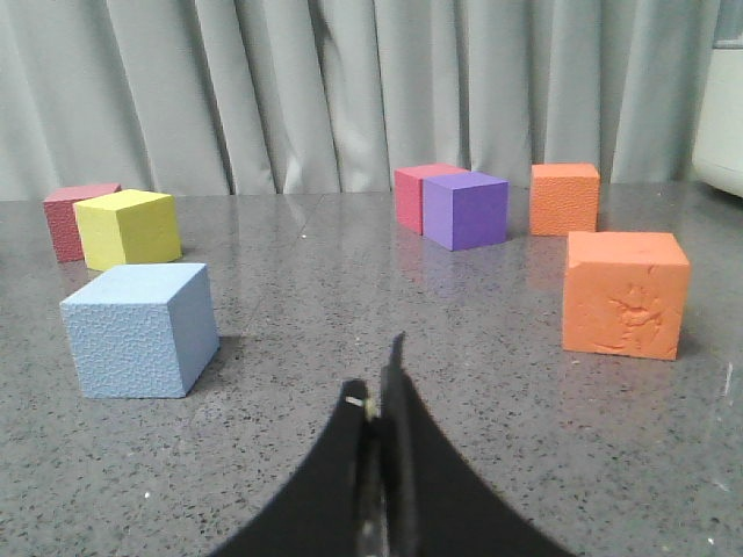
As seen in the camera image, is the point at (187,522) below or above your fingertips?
below

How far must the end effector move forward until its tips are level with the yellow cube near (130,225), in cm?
37.7 cm

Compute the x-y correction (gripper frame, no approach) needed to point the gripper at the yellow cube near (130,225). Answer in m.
0.210 m to the left, then 0.071 m down

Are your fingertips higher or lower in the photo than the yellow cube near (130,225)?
lower

